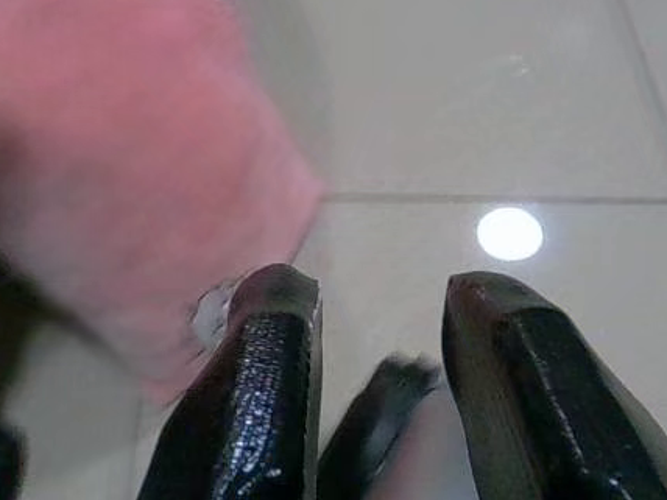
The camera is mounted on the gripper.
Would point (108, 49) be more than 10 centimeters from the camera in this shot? Yes.
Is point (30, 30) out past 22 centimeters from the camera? Yes.
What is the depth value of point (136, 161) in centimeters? 34.9 centimeters.
